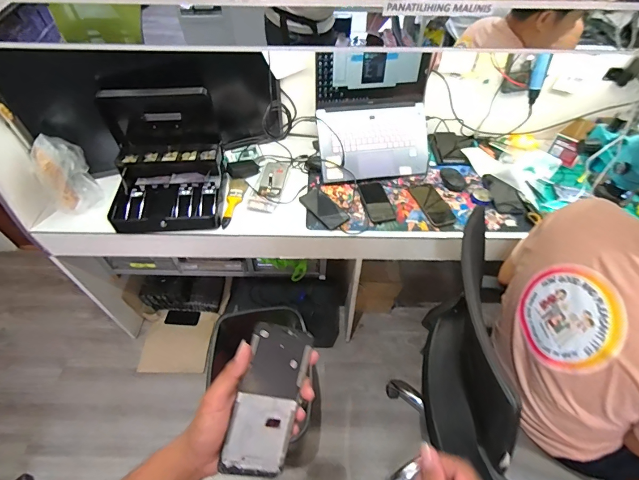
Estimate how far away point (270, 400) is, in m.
0.387
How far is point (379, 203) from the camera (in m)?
1.081
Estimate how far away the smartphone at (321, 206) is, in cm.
107.2
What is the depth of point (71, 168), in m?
0.919
